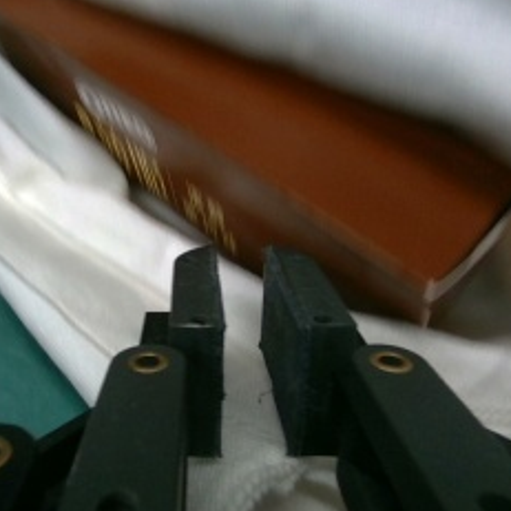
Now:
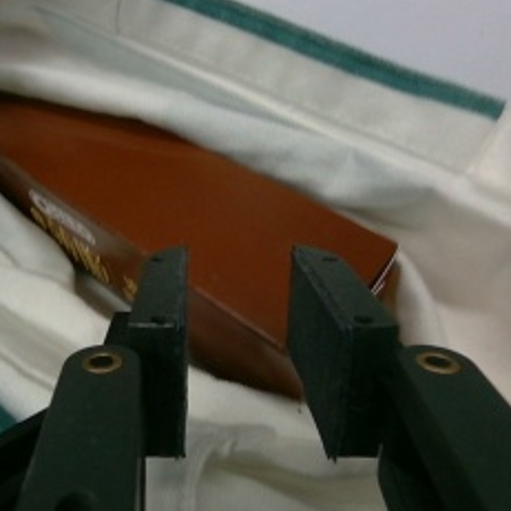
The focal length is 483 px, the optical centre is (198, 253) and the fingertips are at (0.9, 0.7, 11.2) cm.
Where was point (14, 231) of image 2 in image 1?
[58, 138]
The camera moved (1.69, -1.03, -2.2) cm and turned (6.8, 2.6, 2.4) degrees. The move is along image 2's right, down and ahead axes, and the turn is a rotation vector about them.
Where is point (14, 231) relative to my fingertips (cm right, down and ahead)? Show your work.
In image 1: (58, 138)
Lens distortion: small
Corrected for the turn = (58, 138) rotated by (-6.8, -2.6, -2.4) degrees = (33, 202)
Shift in y = 202 - 231 = -29 px
Pixels from centre = 202 - 253 = -51 px
Depth = (focal length * move down - pixels from centre * move ahead) / shift = (483 * (-1.03) - (-51) * (-2.2)) / (-29) = (-497.49 - 112.2) / (-29) = -609.69 / (-29) = 21.0 cm
Right of the camera = (x - centre x) * depth / focal length = (14 - 198) * 21.0 / 483 = -8.0 cm
Down from the camera = (y - centre y) * depth / focal length = (231 - 253) * 21.0 / 483 = -1.0 cm
From the fingertips = (right, down, depth) - fingertips = (-8.0, -1.0, 21.0) - (0.9, 0.7, 11.2) = (-8.9, -1.7, 9.8) cm
Between the fingers? no
